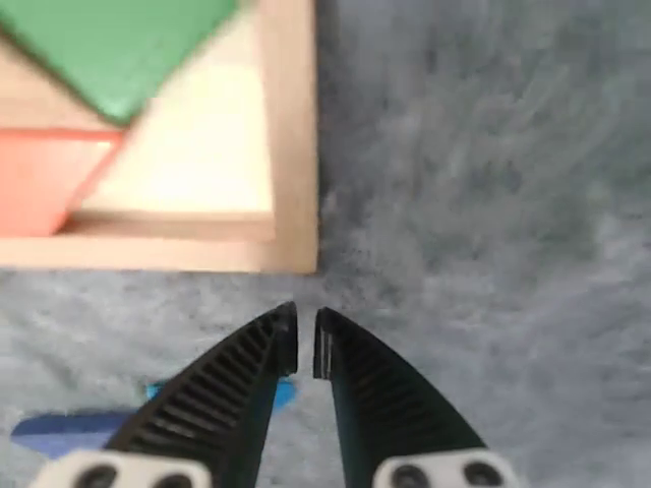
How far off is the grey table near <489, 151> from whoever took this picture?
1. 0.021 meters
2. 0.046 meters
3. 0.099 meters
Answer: 3. 0.099 meters
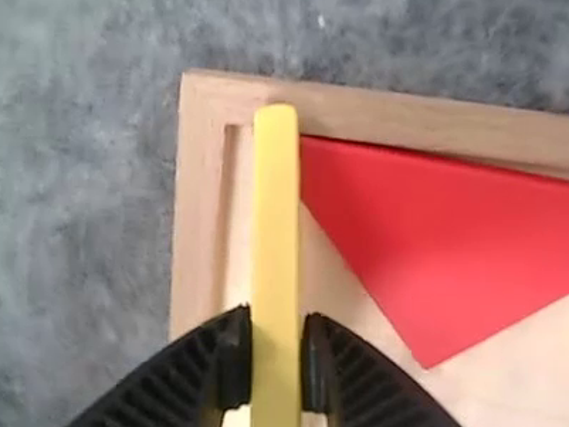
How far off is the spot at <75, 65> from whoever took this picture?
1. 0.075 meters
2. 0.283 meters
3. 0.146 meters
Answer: 3. 0.146 meters
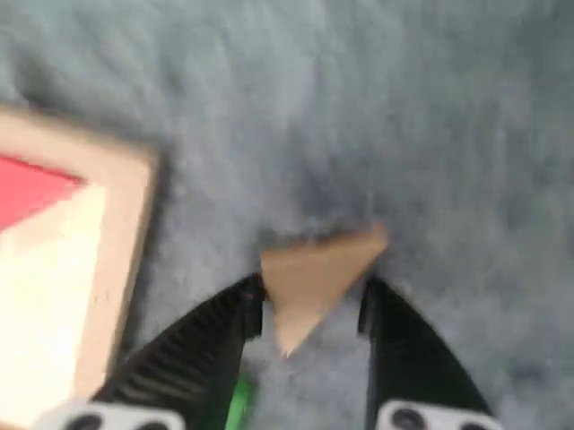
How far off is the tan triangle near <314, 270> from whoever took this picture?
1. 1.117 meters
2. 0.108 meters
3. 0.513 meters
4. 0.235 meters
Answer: 2. 0.108 meters
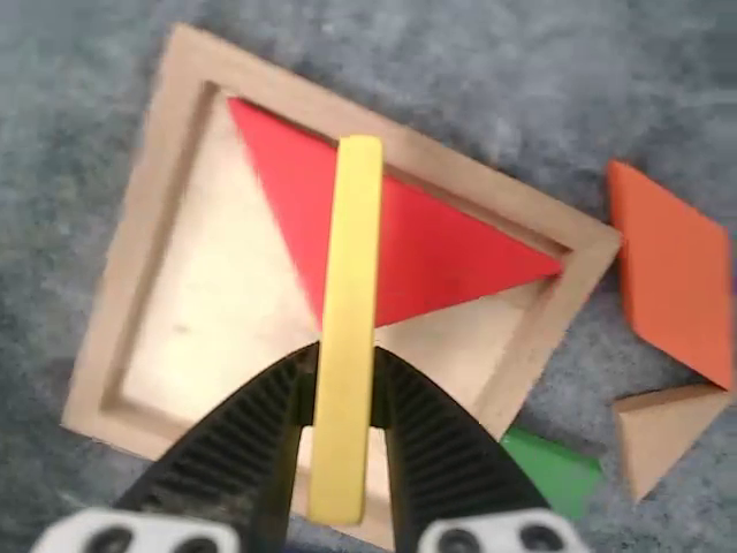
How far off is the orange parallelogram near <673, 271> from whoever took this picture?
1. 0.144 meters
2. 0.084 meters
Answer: 1. 0.144 meters
